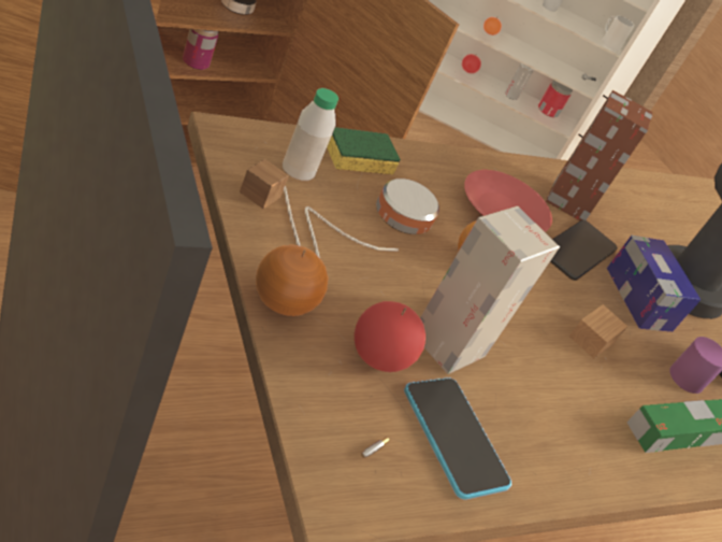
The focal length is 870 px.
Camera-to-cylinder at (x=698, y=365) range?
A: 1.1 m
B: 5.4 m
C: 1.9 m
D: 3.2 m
A
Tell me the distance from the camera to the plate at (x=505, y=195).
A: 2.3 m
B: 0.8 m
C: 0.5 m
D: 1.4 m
D
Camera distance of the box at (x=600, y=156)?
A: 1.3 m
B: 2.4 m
A
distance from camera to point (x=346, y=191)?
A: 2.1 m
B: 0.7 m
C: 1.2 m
C
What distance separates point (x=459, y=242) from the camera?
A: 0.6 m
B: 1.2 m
B
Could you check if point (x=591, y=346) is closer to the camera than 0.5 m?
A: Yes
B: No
B
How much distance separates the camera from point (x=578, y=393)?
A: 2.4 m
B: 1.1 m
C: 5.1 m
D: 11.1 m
B
